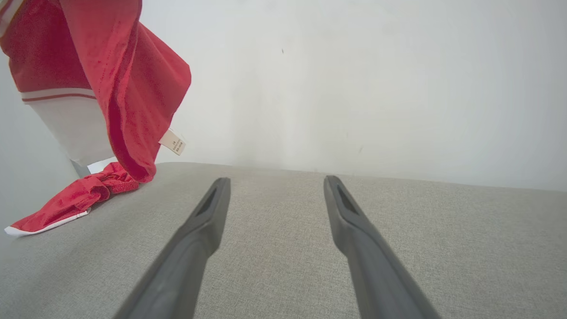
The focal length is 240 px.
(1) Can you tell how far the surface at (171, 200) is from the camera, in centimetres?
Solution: I'd say 44.7 cm.
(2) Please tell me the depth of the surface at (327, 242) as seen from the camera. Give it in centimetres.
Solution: 29.1 cm or so.
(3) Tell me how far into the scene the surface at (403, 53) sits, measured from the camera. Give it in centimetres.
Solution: Approximately 50.2 cm.
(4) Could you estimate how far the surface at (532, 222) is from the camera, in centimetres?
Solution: Its depth is about 28.1 cm.
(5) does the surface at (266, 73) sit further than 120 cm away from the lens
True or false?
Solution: False.
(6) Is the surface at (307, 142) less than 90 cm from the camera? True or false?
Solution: True.
